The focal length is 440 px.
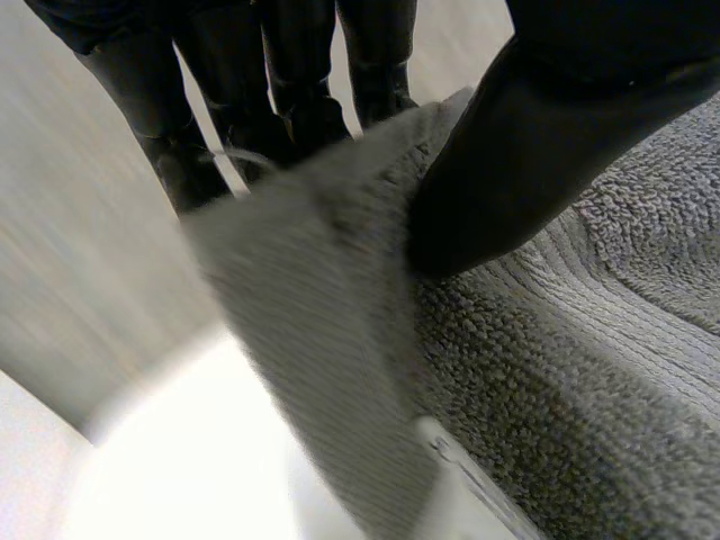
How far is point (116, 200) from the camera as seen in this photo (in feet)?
1.609

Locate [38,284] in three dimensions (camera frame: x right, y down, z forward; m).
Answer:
(-0.356, 0.011, 0.483)

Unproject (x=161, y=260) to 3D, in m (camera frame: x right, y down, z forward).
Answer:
(-0.239, -0.016, 0.527)

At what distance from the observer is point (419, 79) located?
23.27 inches

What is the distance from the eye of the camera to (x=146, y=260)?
52.1 centimetres

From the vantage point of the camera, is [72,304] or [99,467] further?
[72,304]

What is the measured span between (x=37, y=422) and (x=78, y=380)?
68 mm

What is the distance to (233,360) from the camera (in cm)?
45.5

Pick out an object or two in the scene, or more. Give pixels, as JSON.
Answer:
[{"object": "towel", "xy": [540, 381]}]

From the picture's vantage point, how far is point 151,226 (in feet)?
1.680

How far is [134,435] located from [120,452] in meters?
0.019

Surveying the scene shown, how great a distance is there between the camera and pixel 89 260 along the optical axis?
49.7 cm

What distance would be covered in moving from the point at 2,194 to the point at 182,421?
29.9cm

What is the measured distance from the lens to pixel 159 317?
54.5cm

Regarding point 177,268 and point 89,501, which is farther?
point 177,268

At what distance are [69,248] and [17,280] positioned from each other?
62 millimetres

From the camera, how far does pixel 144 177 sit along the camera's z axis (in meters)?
0.495
